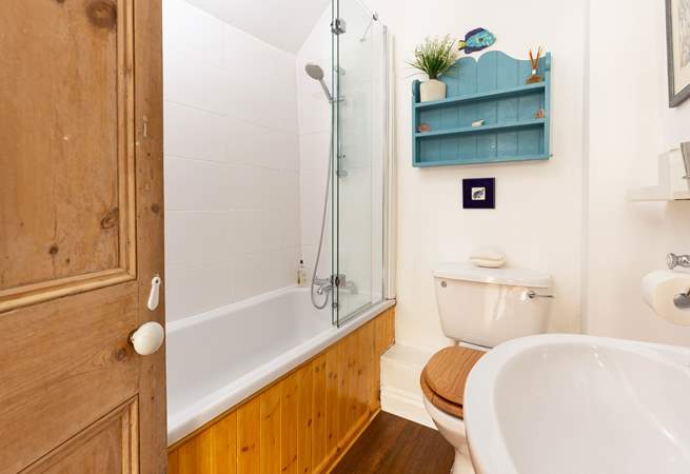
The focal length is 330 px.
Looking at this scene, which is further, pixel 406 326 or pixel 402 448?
pixel 406 326

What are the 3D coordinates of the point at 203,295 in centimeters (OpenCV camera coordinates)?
(-74, 31, 175)

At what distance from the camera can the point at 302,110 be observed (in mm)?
2238

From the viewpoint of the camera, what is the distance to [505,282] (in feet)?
4.66

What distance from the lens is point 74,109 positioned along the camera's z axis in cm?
51

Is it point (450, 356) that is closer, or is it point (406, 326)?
point (450, 356)

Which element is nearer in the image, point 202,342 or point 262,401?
point 262,401

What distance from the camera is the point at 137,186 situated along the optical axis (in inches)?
24.1

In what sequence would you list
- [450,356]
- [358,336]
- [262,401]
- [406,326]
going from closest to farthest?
1. [262,401]
2. [450,356]
3. [358,336]
4. [406,326]

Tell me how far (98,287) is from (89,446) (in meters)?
0.27

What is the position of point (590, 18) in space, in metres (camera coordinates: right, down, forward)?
(0.98, -0.88, 1.34)

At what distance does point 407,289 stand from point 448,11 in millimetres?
1486

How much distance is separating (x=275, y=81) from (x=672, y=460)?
89.7 inches

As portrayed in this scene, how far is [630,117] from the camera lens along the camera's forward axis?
125 cm

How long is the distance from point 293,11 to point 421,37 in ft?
2.62

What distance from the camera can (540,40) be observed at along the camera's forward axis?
1.51 meters

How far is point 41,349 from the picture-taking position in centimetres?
47

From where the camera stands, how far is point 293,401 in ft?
4.01

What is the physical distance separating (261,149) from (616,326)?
6.40 feet

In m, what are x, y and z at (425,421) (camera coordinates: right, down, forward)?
(0.41, 0.94, 1.70)

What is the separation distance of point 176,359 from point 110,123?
1.32 metres

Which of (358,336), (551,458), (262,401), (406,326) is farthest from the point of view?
(406,326)

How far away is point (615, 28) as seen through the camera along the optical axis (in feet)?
4.19
